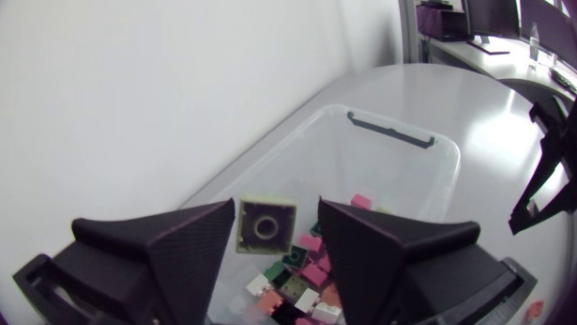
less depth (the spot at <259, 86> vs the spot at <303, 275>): spot at <303, 275>
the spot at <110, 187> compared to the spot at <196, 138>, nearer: spot at <110, 187>
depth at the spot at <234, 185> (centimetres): 21.4
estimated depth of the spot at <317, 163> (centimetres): 29.6
